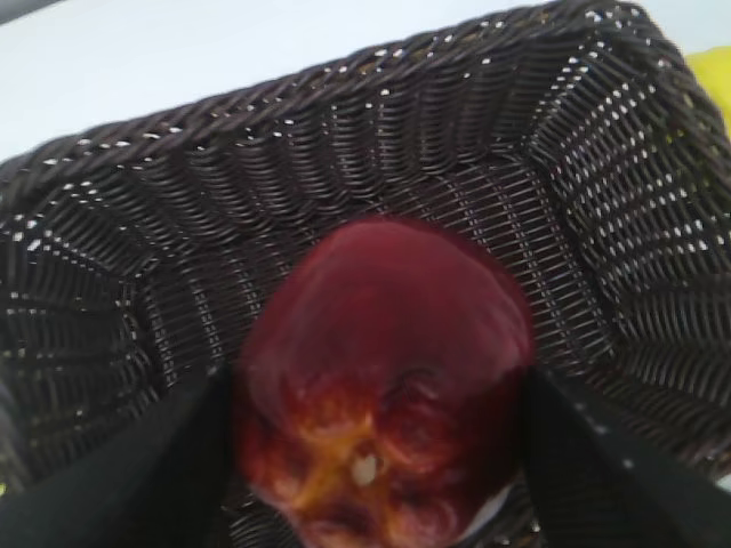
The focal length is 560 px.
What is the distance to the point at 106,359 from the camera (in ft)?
0.813

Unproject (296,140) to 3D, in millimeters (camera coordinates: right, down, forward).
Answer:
(-29, -47, 232)

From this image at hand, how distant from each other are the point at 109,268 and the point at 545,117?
22.4 cm

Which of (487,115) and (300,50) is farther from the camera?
(300,50)

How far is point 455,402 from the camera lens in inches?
3.97

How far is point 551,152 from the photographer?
298 millimetres

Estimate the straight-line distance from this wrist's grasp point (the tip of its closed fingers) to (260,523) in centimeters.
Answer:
17.3

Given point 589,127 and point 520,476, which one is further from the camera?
point 589,127

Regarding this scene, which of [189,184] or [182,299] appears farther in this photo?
[182,299]

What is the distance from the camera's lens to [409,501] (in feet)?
0.325

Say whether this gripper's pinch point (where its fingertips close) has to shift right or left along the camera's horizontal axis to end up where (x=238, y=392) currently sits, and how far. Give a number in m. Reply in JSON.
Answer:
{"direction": "left", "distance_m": 0.028}

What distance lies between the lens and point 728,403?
217 millimetres

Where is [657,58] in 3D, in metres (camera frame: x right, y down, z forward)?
(0.120, -0.081, 0.234)

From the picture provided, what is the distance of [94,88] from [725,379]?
0.329 metres

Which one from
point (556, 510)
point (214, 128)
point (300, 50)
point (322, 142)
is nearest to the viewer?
point (556, 510)

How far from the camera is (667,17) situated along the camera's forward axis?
0.331 m

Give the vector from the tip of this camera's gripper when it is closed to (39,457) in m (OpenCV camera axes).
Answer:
(-0.110, 0.035, 0.067)

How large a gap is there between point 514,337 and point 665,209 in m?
0.176

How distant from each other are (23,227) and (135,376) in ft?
0.285

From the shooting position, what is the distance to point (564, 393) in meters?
0.101

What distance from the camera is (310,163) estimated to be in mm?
249

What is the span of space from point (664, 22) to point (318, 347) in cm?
32.9

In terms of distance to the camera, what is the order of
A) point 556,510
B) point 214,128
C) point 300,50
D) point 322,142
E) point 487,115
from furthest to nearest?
1. point 300,50
2. point 487,115
3. point 322,142
4. point 214,128
5. point 556,510

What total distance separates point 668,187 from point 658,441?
107 mm

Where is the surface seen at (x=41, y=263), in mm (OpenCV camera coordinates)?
(-125, 3, 219)

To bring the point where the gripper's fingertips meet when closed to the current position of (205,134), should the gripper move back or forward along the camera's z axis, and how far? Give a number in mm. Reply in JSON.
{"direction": "forward", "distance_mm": 88}

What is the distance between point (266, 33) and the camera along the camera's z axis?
0.315 m
